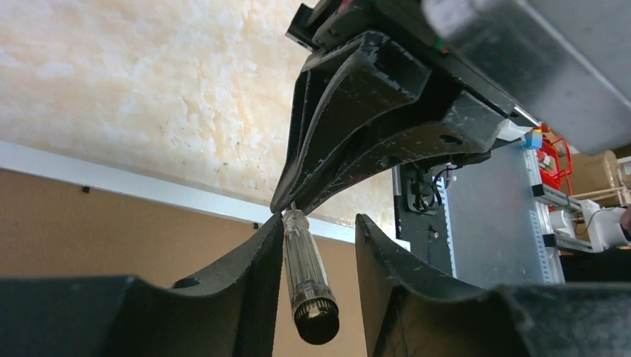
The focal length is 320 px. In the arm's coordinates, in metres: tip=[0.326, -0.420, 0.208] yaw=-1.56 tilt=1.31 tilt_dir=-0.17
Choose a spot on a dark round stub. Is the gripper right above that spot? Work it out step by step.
Dark round stub: pixel (316, 319)
Going straight down, the gripper lands at: (308, 225)
Error right in the image ≈ -0.020 m, after correcting for the viewing angle (in raw pixels, the point is right of the landing spot)
Error up in the image ≈ -0.041 m
Image right, in the arm's axes = (cos(yaw), sin(yaw)) = (cos(-1.56), sin(-1.56)) = (0.011, -1.000)
Image up, in the arm's axes = (-sin(yaw), cos(yaw)) = (1.000, 0.011)
Move = error right × image right + error up × image up = -0.020 × (0.011, -1.000) + (-0.041) × (1.000, 0.011) = (-0.041, 0.020) m
Goal = tip + move = (0.326, -0.420) + (-0.041, 0.020) = (0.285, -0.400) m
Length of the move = √((-0.041)² + 0.020²) = 0.046 m
Lined up (within 0.02 m)? 0.046 ≥ 0.02, so no
